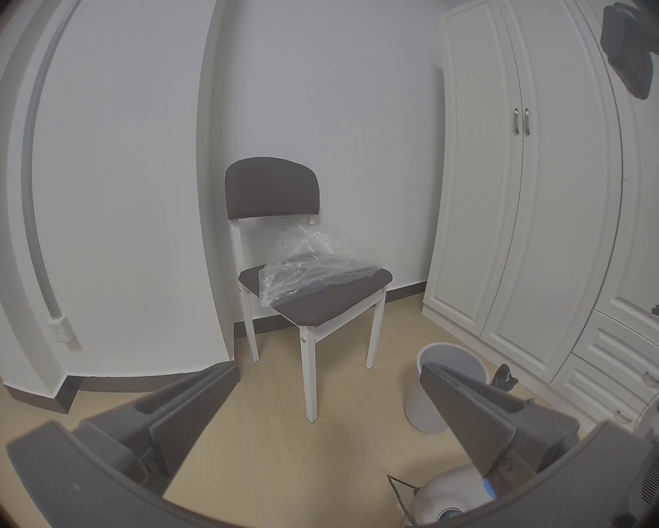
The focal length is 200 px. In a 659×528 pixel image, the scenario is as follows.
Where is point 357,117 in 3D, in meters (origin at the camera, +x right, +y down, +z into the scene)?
(0.136, -0.699, 0.827)

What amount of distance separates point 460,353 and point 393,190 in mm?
860

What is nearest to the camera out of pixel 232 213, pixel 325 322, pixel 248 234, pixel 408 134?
pixel 325 322

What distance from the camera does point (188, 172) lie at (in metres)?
0.43

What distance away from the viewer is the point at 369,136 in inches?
34.79

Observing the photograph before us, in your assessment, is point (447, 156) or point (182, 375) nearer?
point (182, 375)

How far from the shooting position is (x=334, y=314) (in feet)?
1.43

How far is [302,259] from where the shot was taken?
52.5cm

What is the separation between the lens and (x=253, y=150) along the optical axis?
0.71m

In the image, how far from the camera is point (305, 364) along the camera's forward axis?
0.47m

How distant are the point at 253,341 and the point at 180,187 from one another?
0.61 meters

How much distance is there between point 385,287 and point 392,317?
583 millimetres

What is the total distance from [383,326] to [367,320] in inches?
4.18

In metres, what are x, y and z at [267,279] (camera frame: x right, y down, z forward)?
(-0.145, 0.036, 0.455)

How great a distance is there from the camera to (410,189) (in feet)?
3.59

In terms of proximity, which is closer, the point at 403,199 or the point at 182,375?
the point at 182,375

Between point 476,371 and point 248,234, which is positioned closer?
point 476,371

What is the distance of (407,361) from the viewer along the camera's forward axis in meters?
0.81

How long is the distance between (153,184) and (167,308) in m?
0.36

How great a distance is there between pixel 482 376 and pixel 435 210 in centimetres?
107.8

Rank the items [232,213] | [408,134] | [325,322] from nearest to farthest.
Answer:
[325,322], [232,213], [408,134]

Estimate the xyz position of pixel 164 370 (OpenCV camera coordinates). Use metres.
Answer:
(-0.601, 0.387, 0.545)

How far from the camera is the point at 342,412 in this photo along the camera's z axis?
1.946 ft
